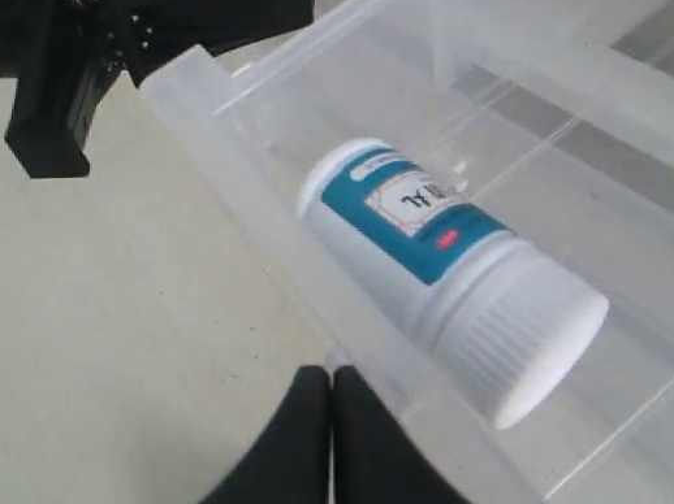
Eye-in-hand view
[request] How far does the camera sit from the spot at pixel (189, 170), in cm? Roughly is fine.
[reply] 45
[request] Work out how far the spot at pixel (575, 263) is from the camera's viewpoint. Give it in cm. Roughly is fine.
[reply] 33
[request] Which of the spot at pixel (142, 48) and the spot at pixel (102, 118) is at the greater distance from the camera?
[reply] spot at pixel (102, 118)
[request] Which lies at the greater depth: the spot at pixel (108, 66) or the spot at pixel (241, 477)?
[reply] spot at pixel (108, 66)
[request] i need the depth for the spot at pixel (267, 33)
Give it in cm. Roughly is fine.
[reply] 25
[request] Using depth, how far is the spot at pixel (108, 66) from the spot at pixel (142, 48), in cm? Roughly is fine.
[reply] 2
